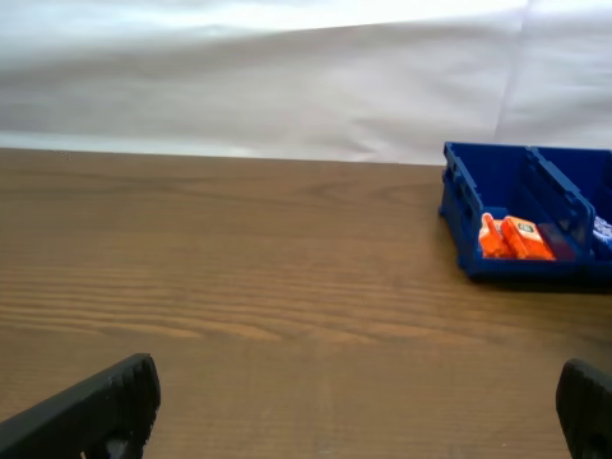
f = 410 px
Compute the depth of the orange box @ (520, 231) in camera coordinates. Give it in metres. 0.390 m
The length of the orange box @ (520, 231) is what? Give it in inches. 1.9 in
